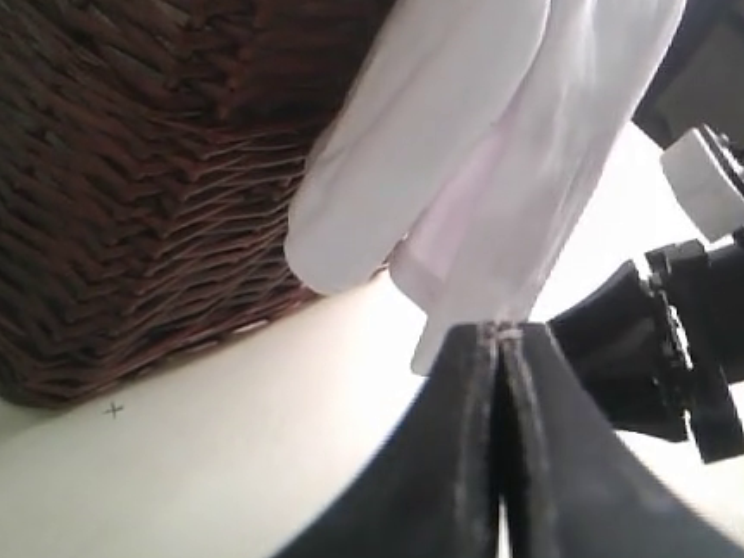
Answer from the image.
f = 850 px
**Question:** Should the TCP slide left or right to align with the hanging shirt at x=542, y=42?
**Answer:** Right, as far as I can tell.

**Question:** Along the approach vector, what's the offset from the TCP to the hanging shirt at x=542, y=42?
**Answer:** About 0.200 m, forward only.

